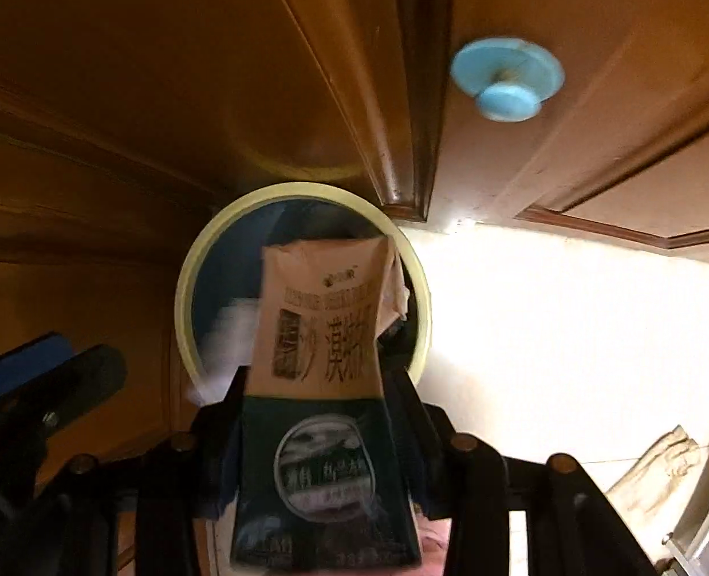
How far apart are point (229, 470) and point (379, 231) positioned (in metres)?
0.25

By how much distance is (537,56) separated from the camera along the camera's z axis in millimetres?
75

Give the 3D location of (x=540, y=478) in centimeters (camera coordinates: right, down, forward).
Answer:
(4.9, 4.8, 7.1)

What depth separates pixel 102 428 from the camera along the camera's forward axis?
0.986ft

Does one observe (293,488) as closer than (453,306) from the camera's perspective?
Yes

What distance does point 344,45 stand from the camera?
103 millimetres

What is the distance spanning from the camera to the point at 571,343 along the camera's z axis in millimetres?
463

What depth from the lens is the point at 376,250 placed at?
140 mm

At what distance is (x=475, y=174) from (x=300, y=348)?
153mm

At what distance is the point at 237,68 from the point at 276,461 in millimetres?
148

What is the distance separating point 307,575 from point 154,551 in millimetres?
39

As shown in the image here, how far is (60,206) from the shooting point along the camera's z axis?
0.760 feet

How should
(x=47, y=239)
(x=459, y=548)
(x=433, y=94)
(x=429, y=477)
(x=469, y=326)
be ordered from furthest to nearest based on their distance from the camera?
(x=469, y=326), (x=47, y=239), (x=433, y=94), (x=429, y=477), (x=459, y=548)

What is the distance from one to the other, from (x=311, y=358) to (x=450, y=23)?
0.378 ft

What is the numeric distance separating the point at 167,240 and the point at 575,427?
2.213ft

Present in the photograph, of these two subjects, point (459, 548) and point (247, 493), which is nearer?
point (459, 548)

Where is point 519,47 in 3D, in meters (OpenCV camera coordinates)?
(0.048, -0.066, 0.073)

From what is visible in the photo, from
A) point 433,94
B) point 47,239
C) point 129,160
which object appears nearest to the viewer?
point 433,94

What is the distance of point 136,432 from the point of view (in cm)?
35.8

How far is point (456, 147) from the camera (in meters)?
0.16

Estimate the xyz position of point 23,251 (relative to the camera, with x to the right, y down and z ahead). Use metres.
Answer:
(-0.278, -0.030, 0.198)

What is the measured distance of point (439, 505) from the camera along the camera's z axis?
7.0cm

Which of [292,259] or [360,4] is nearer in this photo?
[360,4]
